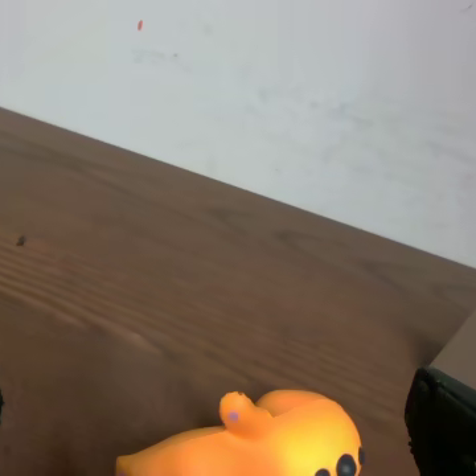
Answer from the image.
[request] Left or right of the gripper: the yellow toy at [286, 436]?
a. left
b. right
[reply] b.
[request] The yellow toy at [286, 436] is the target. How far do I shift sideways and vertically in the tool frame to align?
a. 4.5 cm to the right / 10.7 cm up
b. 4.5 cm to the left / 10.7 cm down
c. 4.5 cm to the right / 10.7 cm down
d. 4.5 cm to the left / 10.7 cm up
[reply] c.
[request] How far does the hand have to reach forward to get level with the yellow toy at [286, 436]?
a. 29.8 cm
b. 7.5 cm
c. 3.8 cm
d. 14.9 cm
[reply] b.
